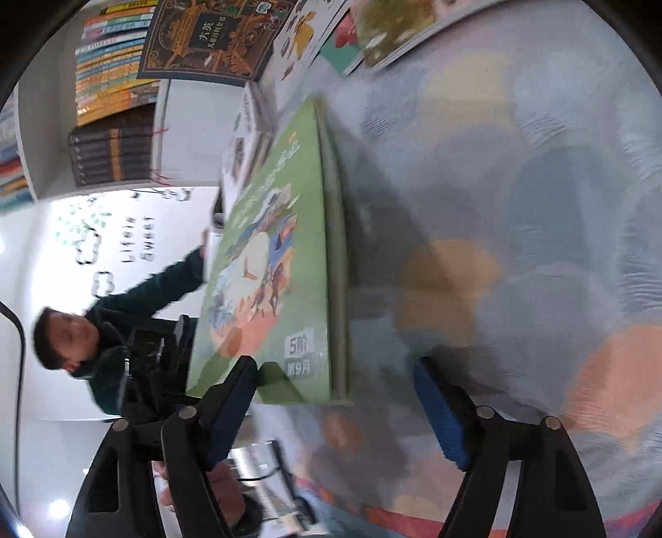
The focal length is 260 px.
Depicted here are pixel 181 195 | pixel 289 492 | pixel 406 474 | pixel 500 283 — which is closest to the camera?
pixel 500 283

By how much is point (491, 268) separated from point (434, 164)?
51mm

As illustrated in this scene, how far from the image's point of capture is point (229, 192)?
339 mm

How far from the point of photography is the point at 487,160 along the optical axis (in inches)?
2.96

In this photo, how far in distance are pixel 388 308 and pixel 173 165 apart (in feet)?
1.915

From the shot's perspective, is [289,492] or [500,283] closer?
[500,283]

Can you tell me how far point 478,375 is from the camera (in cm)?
8.9

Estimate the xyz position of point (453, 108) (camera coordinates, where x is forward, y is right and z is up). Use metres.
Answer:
(0.081, 0.052, 0.079)

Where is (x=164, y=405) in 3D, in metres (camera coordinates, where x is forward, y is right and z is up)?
(0.180, -0.156, -0.105)

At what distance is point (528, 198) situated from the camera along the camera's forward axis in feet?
0.214

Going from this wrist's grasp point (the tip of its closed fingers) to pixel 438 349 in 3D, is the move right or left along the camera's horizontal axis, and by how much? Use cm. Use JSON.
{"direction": "right", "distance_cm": 4.6}

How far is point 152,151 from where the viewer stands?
38.7cm

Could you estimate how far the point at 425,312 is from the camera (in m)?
0.111

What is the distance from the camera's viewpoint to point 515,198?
6.9cm

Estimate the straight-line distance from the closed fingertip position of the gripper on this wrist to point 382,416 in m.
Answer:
0.049

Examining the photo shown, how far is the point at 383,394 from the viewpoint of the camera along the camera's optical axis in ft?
0.450

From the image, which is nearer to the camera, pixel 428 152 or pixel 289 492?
pixel 428 152

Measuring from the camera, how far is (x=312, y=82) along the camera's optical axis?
6.57 inches

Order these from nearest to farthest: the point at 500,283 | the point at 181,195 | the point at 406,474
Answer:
the point at 500,283
the point at 406,474
the point at 181,195

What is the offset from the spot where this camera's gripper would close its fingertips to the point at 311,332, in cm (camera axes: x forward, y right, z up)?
(-2.7, -1.0, 2.0)

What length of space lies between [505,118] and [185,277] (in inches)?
31.09

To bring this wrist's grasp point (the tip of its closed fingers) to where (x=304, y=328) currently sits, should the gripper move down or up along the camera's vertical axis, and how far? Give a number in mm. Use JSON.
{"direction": "up", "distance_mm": 21}

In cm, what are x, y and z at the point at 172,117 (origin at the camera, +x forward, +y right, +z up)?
(34.1, -31.7, 34.3)

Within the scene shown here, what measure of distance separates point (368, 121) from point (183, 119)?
1.522 feet

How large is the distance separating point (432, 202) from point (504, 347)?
6.6 centimetres

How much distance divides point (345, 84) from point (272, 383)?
0.189 metres

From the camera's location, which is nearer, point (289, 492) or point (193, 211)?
point (289, 492)
